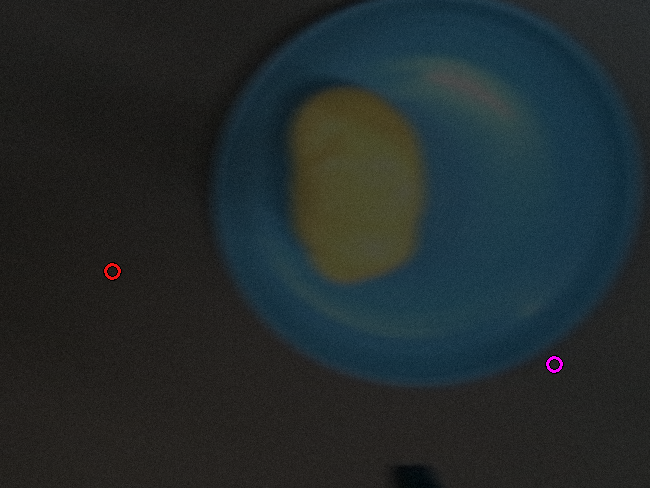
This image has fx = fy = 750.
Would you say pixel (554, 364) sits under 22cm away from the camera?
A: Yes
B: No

B: No

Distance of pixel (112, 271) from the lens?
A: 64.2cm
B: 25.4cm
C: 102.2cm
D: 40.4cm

D: 40.4cm

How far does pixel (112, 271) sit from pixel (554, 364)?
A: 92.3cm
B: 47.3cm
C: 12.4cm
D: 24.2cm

D: 24.2cm

